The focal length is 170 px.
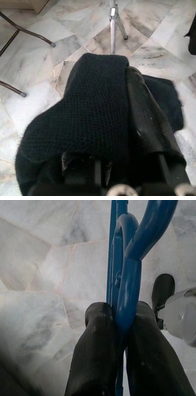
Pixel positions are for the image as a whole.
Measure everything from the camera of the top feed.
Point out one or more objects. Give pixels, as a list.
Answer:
- cloth (96, 124)

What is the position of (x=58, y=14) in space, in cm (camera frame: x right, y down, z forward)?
(-31.0, -64.9, 133.5)

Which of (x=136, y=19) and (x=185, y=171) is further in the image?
(x=136, y=19)

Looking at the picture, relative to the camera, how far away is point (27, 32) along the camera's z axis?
1.099 m

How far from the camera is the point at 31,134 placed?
7.6 cm

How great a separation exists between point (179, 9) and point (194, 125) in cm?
79.8

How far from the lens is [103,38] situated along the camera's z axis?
110.2cm

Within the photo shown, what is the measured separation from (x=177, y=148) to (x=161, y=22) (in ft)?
3.820

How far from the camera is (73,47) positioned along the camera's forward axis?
1.119 metres

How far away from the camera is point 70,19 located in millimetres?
1269

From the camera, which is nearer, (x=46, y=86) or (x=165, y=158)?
(x=165, y=158)

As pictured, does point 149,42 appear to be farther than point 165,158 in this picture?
Yes

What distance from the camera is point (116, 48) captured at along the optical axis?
1.042m

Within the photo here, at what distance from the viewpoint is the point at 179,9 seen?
107.8 centimetres

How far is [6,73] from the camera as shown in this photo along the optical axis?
113.9 centimetres

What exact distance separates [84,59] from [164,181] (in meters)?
0.061

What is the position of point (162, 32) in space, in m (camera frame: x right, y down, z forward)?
(0.397, -0.405, 1.019)

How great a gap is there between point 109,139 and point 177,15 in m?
1.237
